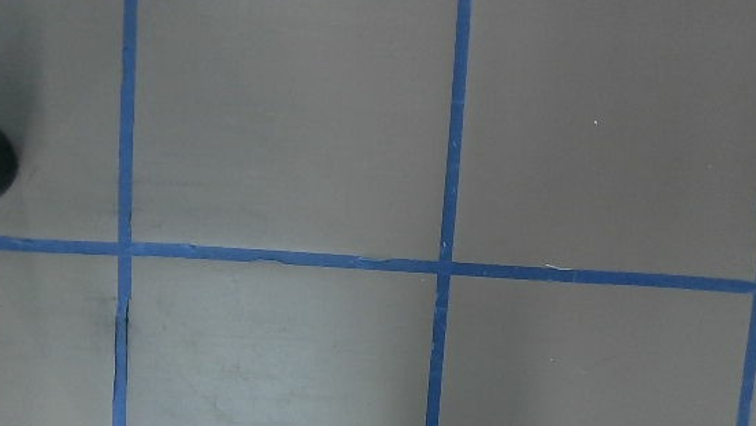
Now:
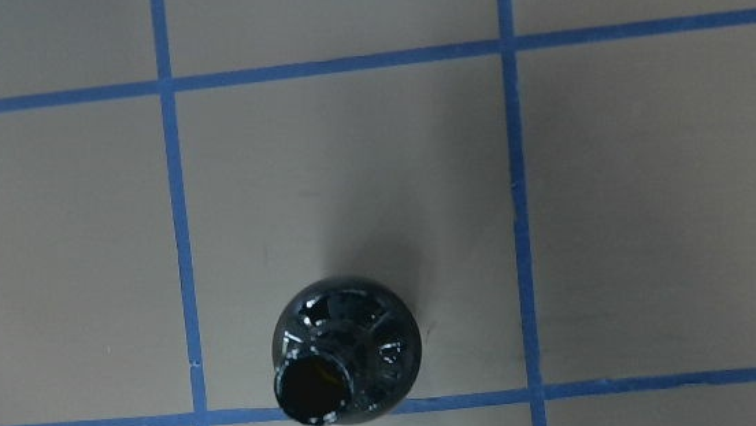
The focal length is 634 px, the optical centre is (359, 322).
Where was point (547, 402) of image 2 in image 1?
[134, 257]
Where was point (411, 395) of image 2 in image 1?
[7, 233]
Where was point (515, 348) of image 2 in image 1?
[110, 203]
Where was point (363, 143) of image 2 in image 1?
out of view
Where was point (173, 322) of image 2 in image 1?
out of view
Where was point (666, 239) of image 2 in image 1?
[257, 122]
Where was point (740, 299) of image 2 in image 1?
[317, 189]
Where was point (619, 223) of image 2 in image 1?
[217, 101]
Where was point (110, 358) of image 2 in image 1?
out of view
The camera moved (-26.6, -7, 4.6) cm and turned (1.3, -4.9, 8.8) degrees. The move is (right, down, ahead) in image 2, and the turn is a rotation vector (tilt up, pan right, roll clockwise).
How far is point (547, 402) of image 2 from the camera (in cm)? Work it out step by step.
Match in image 1: (134, 257)
Lens distortion: small
With the camera's turn undone = (134, 257) rotated by (-1.3, 4.9, -8.8) degrees = (188, 303)
Disparity in x = 188 - 547 = -359 px
Pixels from centre = 188 - 359 = -171 px
Depth = (focal length * move right - pixels from centre * move ahead) / disparity = (634 * (-26.6) - (-171) * 4.6) / (-359) = (-16864.4 - (-786.6)) / (-359) = -16077.8 / (-359) = 44.8 cm
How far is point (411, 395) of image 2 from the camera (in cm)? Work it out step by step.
Match in image 1: (7, 233)
Lens distortion: small
With the camera's turn undone = (7, 233) rotated by (-1.3, 4.9, -8.8) degrees = (67, 299)
Disparity in x = 67 - 411 = -344 px
Pixels from centre = 67 - 359 = -292 px
Depth = (focal length * move right - pixels from centre * move ahead) / disparity = (634 * (-26.6) - (-292) * 4.6) / (-344) = (-16864.4 - (-1343.2)) / (-344) = -15521.2 / (-344) = 45.1 cm
